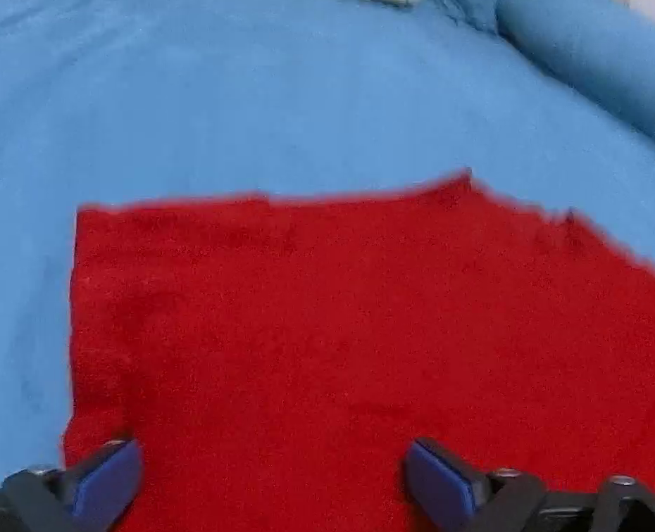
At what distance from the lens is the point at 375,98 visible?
44.3cm

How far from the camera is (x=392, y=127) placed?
1.277ft

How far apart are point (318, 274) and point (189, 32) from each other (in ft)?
1.39

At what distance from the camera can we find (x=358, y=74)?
19.54 inches

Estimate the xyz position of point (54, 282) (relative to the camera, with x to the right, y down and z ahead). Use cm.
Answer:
(-10.1, 0.4, 17.5)

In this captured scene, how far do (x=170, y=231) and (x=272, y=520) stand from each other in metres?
0.13

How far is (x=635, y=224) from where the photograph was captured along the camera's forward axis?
38.3 centimetres

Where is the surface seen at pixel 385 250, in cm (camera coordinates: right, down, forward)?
(2.6, -0.7, 23.7)

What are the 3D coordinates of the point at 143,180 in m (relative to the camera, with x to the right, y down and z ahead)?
(-0.090, -0.044, 0.245)

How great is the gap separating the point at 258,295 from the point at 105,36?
404 mm

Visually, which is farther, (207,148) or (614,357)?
(207,148)

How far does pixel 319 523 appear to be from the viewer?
122 mm

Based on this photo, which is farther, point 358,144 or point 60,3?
point 60,3

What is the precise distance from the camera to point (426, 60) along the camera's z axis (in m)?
0.63

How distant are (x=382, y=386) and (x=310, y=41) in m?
0.51

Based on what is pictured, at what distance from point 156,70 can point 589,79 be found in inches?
27.20

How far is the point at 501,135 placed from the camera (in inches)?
17.93

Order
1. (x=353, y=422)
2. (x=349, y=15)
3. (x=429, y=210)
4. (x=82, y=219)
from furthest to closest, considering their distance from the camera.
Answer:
(x=349, y=15), (x=429, y=210), (x=82, y=219), (x=353, y=422)

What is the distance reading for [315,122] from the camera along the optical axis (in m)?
0.36

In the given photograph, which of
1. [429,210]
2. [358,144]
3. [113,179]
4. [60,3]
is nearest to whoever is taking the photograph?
[113,179]

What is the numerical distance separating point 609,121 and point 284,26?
0.47m

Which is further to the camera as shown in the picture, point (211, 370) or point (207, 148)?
point (207, 148)

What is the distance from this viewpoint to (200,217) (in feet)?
0.71
